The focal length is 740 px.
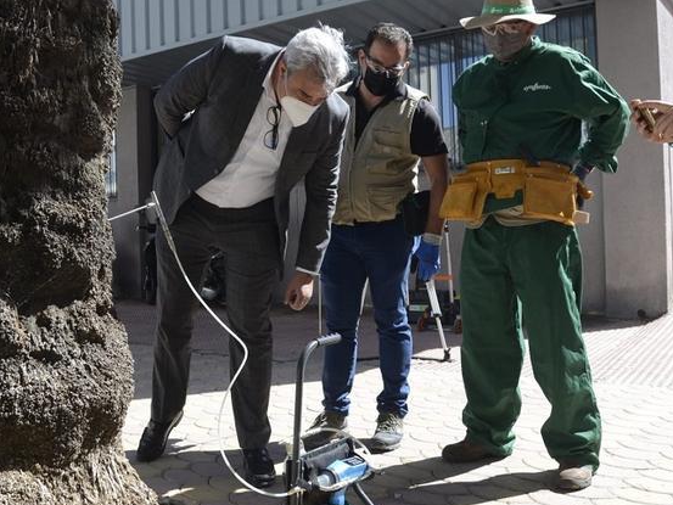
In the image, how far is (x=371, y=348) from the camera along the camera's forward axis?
728 cm

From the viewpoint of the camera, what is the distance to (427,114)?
3.94m

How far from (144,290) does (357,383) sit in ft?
23.7

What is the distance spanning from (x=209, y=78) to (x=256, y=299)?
3.30 feet

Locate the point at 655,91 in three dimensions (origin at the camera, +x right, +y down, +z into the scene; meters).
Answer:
(3.42, -1.73, 8.11)

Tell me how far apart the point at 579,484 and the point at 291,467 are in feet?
4.66

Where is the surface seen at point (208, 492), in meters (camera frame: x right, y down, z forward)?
(-0.55, 1.03, 3.17)

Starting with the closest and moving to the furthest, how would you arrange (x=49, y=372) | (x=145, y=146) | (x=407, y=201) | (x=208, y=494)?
(x=49, y=372) → (x=208, y=494) → (x=407, y=201) → (x=145, y=146)

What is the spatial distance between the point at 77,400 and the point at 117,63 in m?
1.10

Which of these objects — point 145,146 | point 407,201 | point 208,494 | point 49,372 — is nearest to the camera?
point 49,372

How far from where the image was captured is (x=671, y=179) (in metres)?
8.38

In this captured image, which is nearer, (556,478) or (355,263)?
(556,478)

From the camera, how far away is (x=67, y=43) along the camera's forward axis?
7.27 feet

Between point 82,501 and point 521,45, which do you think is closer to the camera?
point 82,501

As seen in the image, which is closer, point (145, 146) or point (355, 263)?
point (355, 263)

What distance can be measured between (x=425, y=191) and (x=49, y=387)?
246cm

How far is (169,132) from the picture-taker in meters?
3.51

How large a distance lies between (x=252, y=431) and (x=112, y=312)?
110cm

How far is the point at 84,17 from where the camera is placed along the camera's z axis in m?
2.27

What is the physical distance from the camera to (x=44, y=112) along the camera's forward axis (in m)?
2.19

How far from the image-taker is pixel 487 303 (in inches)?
139

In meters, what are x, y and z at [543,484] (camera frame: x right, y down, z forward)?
(0.90, 1.01, 3.30)

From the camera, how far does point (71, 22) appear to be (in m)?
2.23
